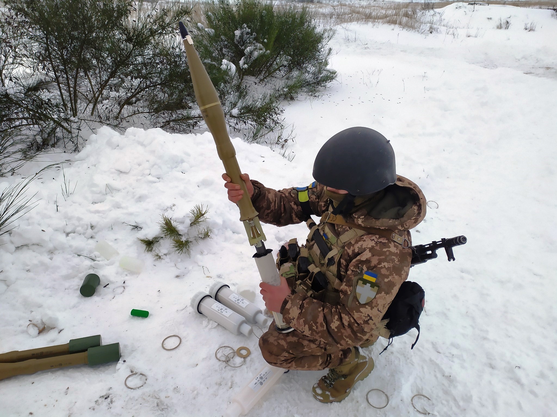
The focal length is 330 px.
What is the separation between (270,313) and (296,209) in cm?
95

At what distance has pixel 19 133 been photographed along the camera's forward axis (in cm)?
406

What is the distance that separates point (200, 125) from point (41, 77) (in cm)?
230

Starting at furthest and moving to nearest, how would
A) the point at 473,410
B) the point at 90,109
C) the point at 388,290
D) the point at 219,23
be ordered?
the point at 219,23 > the point at 90,109 > the point at 473,410 > the point at 388,290

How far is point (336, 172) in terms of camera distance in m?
1.90

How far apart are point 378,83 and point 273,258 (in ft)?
23.2

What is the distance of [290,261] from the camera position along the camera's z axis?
7.85ft

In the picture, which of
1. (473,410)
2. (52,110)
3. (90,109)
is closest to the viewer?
(473,410)

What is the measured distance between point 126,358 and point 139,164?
7.08 ft

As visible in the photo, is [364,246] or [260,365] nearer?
[364,246]

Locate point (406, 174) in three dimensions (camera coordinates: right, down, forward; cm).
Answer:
(188, -50, 484)

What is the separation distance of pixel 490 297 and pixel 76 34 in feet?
18.0

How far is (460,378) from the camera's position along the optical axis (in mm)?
2350

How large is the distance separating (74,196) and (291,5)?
308 inches

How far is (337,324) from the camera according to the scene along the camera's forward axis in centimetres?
179

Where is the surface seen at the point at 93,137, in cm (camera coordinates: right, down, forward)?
(-224, -86, 398)

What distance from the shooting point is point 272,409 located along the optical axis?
2.17 metres

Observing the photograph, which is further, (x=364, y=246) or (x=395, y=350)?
(x=395, y=350)

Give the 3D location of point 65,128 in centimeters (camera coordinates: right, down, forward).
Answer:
(-273, -103, 421)

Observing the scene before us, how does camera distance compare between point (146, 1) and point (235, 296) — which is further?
point (146, 1)

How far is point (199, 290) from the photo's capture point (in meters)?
2.96

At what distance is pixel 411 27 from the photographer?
39.2 feet

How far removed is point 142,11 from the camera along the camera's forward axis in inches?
218
